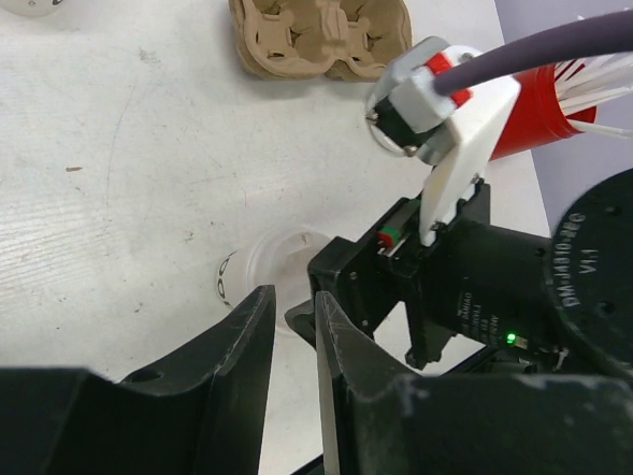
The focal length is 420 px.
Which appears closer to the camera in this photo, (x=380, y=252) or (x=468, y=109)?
(x=468, y=109)

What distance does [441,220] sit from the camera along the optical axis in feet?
0.63

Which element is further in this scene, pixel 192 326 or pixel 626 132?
pixel 626 132

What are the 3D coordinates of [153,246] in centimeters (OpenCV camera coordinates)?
(-14.9, 0.8, 38.1)

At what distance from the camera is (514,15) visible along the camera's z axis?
0.75 metres

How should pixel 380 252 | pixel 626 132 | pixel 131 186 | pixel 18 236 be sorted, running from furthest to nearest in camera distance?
pixel 626 132 → pixel 131 186 → pixel 18 236 → pixel 380 252

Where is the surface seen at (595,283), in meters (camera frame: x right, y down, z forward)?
(0.076, 0.012, 0.115)

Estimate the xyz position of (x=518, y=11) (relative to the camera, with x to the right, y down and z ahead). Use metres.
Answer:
(0.350, -0.392, 0.741)

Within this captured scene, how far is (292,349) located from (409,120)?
1.124 feet

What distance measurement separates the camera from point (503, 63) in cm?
10.3

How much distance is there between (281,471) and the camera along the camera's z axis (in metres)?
0.42

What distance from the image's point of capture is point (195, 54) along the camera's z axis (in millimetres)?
424

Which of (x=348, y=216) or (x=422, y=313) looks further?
(x=348, y=216)

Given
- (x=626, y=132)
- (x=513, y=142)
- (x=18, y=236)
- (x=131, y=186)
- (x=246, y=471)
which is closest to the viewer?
(x=246, y=471)

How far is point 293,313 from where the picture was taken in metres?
0.26

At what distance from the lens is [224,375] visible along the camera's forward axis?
0.241ft

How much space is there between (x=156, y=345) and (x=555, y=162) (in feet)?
2.38

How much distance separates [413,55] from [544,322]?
0.379 ft

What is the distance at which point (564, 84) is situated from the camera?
21.87 inches

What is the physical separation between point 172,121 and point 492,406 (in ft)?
1.38

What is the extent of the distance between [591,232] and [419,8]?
0.61 metres

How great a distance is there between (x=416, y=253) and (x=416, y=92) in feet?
0.23

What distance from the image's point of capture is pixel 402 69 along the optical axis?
156 mm
